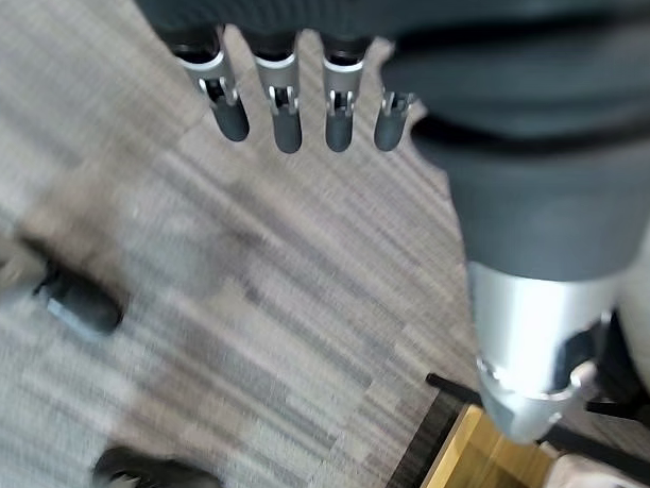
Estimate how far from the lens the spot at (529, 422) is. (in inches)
About 4.4 inches
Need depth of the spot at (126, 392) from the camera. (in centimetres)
About 53.9 centimetres
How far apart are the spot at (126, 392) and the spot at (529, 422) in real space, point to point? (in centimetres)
About 62.0 centimetres
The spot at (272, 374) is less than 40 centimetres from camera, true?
No
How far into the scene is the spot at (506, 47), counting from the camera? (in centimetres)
About 4.3 centimetres
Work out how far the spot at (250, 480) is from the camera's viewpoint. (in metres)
About 0.586 metres
